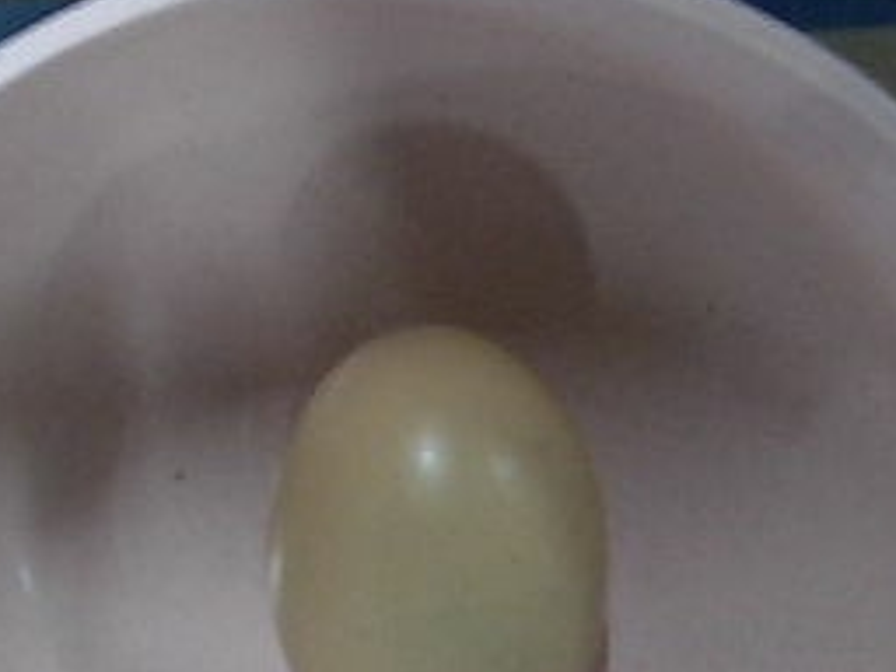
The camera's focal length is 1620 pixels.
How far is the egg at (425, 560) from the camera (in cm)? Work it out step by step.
Actual size: about 4.0 cm
Endpoints: (271, 560), (603, 560)
Size in pixels = 603 - 271 = 332 px
Distance from the camera = focal length * actual size / size in pixels = 1620 * 4.0 / 332 = 19.5 cm
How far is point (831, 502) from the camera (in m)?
0.197
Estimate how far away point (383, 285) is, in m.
0.214
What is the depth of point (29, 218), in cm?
19.6
